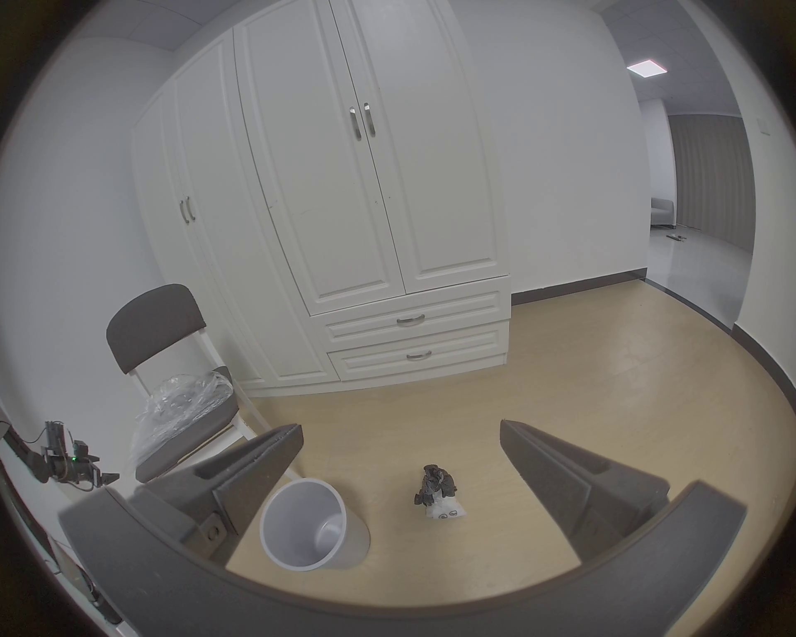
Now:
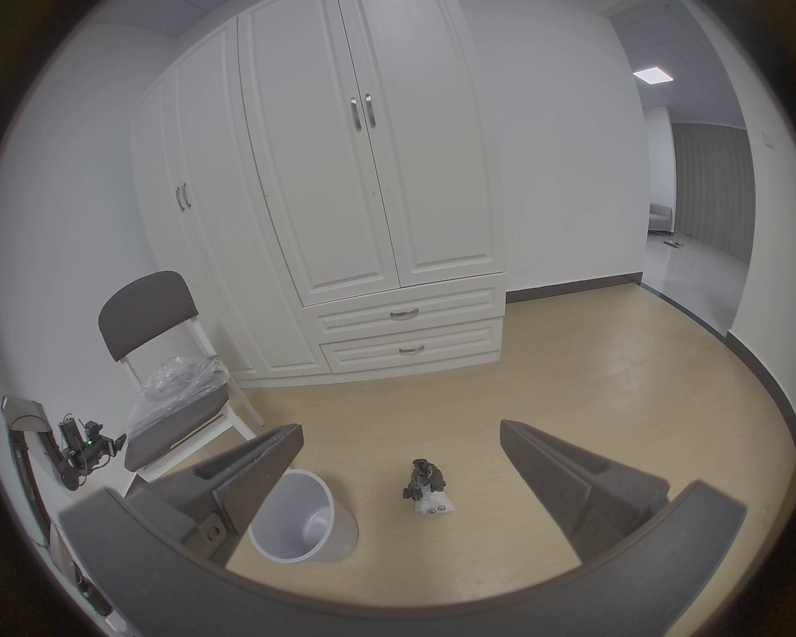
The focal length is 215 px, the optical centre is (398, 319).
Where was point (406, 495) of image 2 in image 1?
[417, 501]
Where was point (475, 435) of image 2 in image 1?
[484, 439]
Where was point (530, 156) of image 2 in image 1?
[529, 157]
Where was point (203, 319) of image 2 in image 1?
[211, 330]
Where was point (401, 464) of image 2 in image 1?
[412, 470]
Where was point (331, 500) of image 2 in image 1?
[342, 507]
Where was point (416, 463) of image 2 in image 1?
[426, 469]
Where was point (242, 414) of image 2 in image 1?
[252, 424]
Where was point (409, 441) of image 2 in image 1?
[419, 447]
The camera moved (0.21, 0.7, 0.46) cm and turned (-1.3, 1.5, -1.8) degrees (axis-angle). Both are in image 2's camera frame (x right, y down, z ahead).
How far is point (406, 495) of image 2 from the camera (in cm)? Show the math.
Same point in image 1: (417, 501)
Lens distortion: too large to triangulate
Estimated depth ≈ 48.0 cm
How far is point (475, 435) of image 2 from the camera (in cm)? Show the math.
Same point in image 1: (484, 439)
Lens distortion: too large to triangulate
Estimated depth ≈ 67.8 cm
